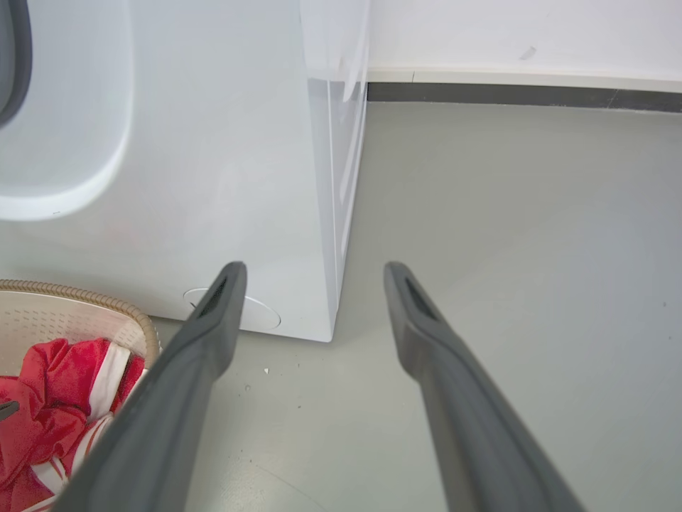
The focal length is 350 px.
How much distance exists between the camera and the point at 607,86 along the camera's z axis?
69.8cm

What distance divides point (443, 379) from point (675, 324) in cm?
57.6

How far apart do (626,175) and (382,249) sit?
45.9cm

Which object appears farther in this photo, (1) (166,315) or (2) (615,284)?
(2) (615,284)

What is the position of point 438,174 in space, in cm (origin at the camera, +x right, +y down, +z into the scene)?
(17.8, -15.0, 65.3)

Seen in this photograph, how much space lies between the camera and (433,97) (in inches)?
30.58

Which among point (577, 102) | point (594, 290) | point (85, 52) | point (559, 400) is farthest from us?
point (577, 102)

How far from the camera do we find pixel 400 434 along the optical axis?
0.40 m

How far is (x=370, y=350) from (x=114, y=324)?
31.1 centimetres

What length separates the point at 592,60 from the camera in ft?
2.20

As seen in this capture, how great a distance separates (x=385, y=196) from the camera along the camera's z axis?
0.62 metres

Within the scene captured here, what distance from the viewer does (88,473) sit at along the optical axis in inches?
1.96

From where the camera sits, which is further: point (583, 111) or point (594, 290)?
point (583, 111)

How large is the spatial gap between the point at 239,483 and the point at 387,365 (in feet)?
0.72

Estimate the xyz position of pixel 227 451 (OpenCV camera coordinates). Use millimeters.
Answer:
(-132, 227, 391)

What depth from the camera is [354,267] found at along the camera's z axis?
0.54 m

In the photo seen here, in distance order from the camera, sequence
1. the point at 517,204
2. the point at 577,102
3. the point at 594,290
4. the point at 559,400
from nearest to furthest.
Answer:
the point at 559,400, the point at 594,290, the point at 517,204, the point at 577,102

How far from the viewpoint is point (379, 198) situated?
0.62 m

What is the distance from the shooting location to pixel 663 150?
2.190 ft

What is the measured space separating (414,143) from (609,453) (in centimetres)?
56.4

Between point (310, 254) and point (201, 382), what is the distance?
21.4 centimetres

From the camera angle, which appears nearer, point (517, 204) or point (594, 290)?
point (594, 290)

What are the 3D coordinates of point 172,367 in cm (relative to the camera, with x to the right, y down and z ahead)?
(-3.5, 2.3, 7.0)
